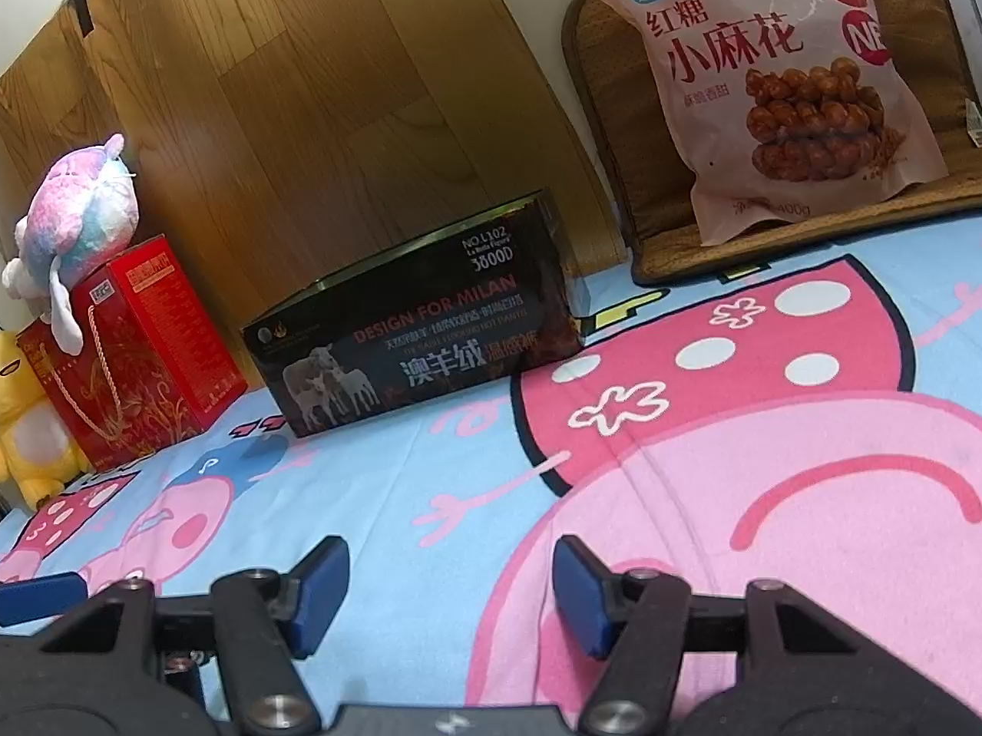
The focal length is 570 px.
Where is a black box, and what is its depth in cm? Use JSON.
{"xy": [469, 301], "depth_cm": 30.5}
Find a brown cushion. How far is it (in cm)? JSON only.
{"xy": [606, 56], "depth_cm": 37.7}
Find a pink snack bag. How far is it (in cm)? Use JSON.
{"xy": [793, 118], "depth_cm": 28.3}
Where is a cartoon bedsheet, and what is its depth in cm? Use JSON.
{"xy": [853, 423], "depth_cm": 15.4}
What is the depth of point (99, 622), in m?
0.077
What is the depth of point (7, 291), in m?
0.513
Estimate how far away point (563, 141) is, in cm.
42.8
